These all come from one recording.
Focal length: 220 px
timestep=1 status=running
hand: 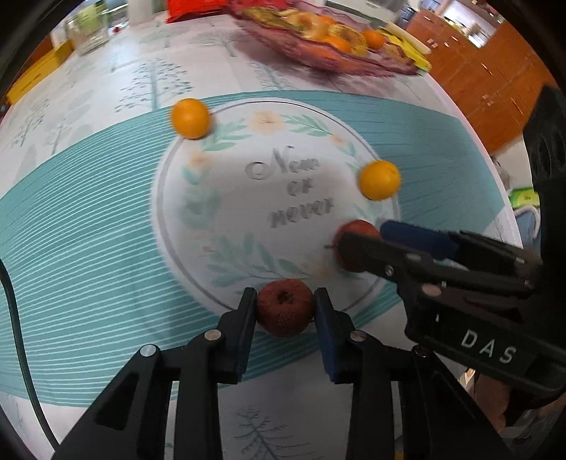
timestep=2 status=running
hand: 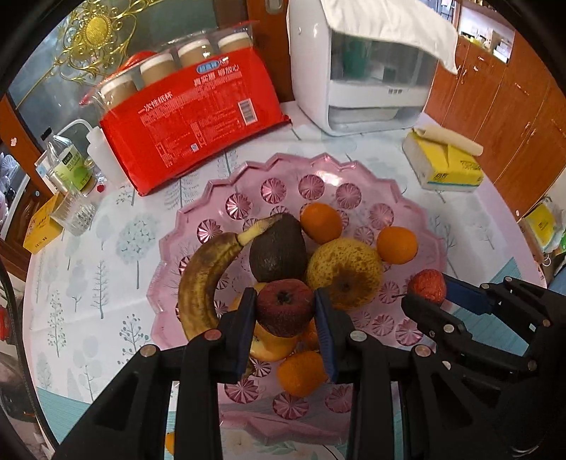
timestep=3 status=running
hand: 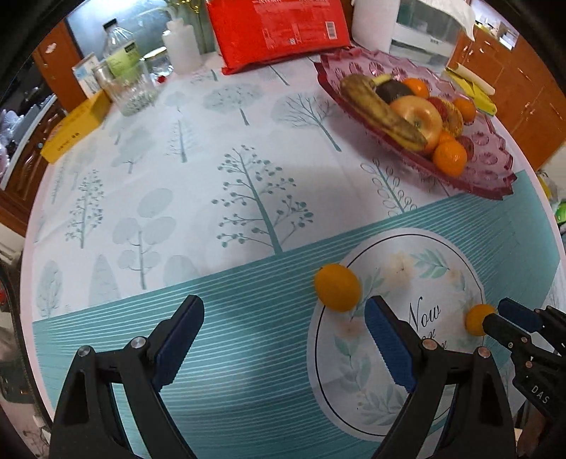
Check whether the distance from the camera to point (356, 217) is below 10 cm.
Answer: No
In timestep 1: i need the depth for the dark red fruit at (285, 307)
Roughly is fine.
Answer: 10 cm
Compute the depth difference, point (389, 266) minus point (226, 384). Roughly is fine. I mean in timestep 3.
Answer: 3 cm
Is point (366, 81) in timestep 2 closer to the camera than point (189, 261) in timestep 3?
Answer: No
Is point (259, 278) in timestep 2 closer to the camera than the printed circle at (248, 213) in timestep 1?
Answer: No
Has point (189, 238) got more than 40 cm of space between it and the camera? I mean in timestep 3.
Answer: No
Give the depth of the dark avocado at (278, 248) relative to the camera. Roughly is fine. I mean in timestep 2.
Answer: 19 cm
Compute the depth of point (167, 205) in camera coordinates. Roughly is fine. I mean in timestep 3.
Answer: 19 cm
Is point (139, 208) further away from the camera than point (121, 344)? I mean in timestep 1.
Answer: Yes
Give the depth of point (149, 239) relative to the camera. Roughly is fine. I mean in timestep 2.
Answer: 27 cm
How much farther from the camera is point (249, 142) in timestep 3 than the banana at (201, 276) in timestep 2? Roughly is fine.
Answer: 5 cm
